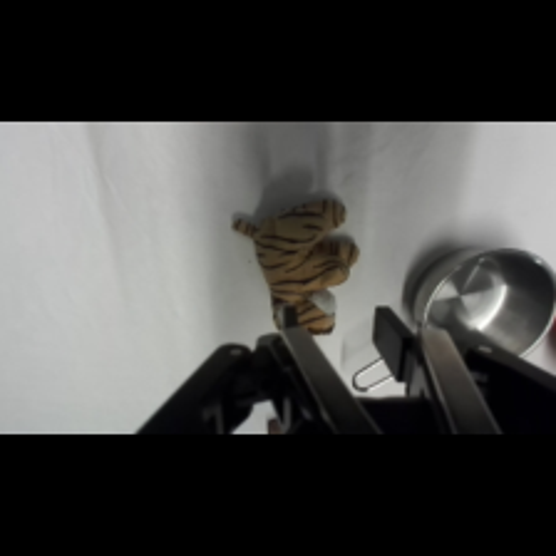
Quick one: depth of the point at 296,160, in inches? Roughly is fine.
11 in.
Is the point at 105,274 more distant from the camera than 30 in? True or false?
False.
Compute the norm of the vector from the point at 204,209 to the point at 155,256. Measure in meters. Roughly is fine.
0.07 m.
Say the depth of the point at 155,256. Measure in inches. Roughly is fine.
12 in.
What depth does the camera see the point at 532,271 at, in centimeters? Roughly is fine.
30 cm.
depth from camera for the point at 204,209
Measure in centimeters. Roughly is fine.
29 cm.
